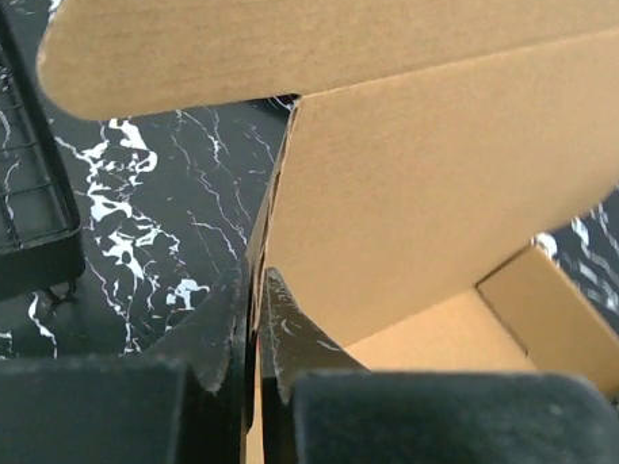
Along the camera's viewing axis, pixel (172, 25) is 0.09 m out.
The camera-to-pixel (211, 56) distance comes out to 0.10 m.
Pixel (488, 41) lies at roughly 0.15 m from the camera.
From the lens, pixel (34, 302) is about 0.31 m away.
